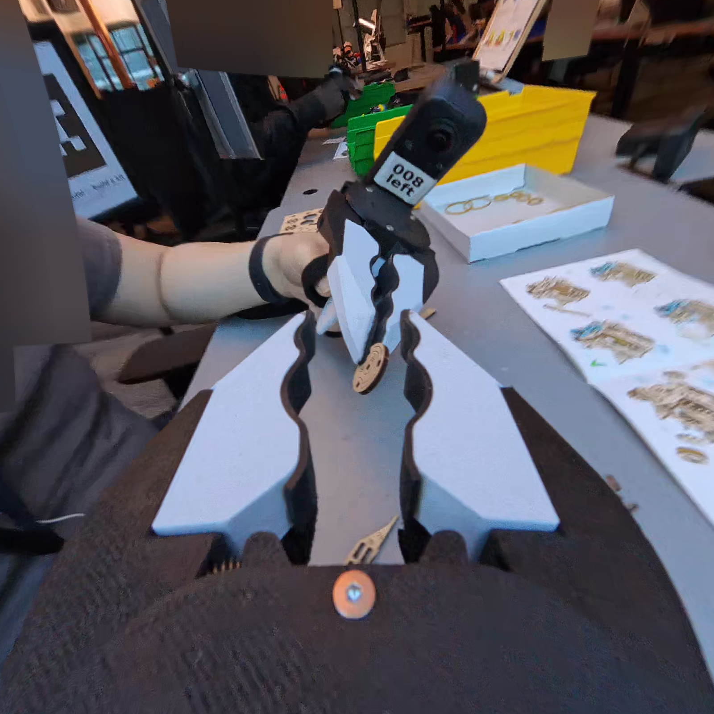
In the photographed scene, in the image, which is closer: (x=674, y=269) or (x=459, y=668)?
(x=459, y=668)

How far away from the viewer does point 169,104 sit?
3.824 feet

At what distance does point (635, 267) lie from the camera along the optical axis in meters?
0.343

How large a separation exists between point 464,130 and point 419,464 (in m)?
0.221

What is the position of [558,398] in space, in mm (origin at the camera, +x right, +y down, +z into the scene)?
(143, 28, 253)

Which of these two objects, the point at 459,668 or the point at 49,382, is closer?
the point at 459,668

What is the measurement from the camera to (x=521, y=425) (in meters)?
0.083

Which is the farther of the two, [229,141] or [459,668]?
[229,141]

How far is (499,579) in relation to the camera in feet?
0.173

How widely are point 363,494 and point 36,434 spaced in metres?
0.254

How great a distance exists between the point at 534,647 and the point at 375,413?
231 millimetres

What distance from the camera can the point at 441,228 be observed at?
1.529 feet

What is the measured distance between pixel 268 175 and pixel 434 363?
3.588 feet

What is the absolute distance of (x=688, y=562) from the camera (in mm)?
171

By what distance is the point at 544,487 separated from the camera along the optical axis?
69 millimetres

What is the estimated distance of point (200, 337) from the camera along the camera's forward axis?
60.1cm

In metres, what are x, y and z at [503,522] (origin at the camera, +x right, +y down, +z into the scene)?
(0.026, 0.029, 0.064)

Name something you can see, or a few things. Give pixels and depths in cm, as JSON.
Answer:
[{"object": "tray", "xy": [535, 231], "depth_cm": 39.7}, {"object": "instruction sheet", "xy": [655, 360], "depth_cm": 25.4}, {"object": "wooden disc", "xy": [370, 367], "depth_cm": 17.2}, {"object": "bin", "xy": [530, 126], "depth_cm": 49.4}]
